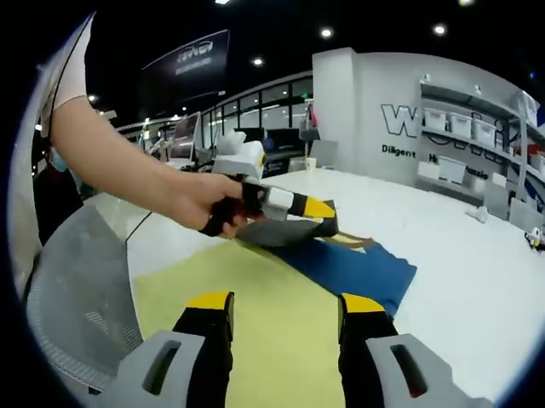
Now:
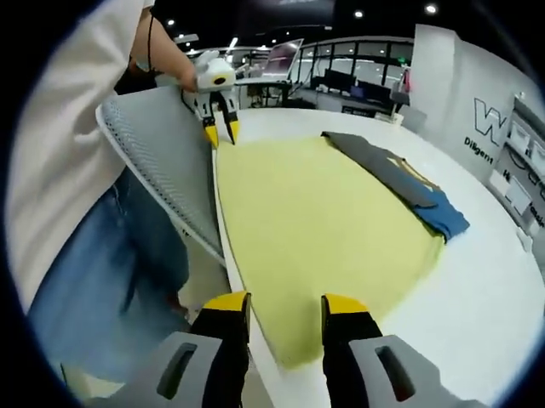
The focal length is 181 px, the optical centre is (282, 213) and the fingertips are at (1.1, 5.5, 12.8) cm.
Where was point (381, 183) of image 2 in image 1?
[312, 281]
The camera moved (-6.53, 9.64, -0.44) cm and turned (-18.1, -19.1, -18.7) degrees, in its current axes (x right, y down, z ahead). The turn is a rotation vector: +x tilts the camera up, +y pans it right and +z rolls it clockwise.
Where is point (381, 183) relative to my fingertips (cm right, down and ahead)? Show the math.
In image 1: (312, 281)
Lens distortion: too large to triangulate
Depth by eye ≈ 27.8 cm
Right of the camera ≈ 17.1 cm
Down from the camera ≈ -5.2 cm
Offset = (right, down, depth) − fingertips = (17.1, -5.2, 27.8) − (1.1, 5.5, 12.8) = (16.0, -10.7, 15.0) cm
If I closed now, would that point be between the fingertips? no
